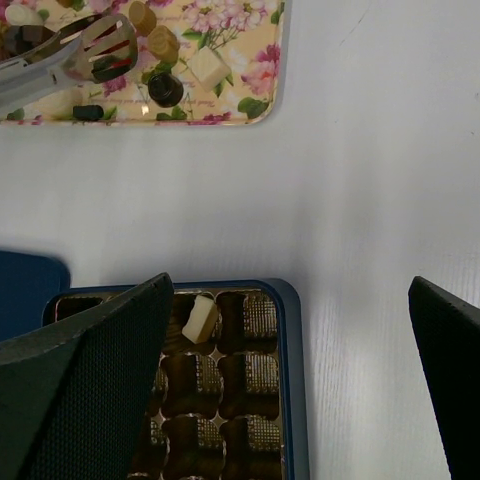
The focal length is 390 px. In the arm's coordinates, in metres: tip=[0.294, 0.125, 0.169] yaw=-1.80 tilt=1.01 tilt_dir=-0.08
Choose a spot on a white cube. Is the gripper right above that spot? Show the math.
White cube: at (207, 68)
Spot straight below the gripper: (339, 287)
Error right in the image: about -0.103 m
Error up in the image: about 0.175 m
Image right, in the arm's axes = (cos(yaw), sin(yaw)) = (cos(-1.80), sin(-1.80)) = (-0.227, -0.974)
Image up, in the arm's axes = (-sin(yaw), cos(yaw)) = (0.974, -0.227)
Move = error right * image right + error up * image up = -0.103 * (-0.227, -0.974) + 0.175 * (0.974, -0.227) = (0.194, 0.061) m
Target = tip + move = (0.294, 0.125) + (0.194, 0.061) = (0.488, 0.186) m
Length of the move = sqrt(0.194^2 + 0.061^2) = 0.203 m
Lined up (within 0.02 m)? 0.203 >= 0.02, so no
